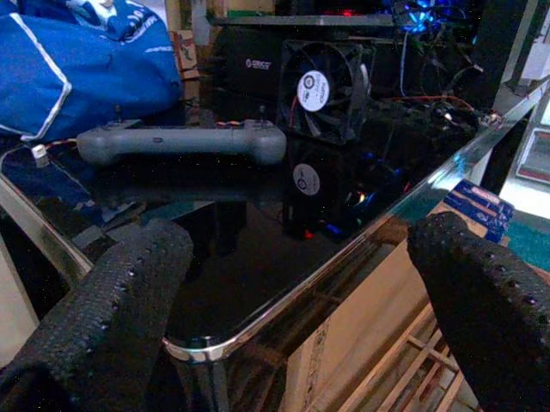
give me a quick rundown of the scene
A glossy black table with a metallic edge holds a grey device with two stubby sticks, a black square fan and a dark box behind them. A big blue bag is at the left, and there are loose wires and coloured lights toward the back. Two dark, studded gripper fingers reach in from the bottom of the view.
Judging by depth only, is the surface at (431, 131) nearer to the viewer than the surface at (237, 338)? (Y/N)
N
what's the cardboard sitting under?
The cardboard is under the edge of the glossy black table.
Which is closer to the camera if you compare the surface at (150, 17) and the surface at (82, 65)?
The surface at (82, 65)
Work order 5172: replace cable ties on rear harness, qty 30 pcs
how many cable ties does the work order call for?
It calls for 30 pcs.
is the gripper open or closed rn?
Open
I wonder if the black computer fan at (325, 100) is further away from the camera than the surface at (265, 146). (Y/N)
Y
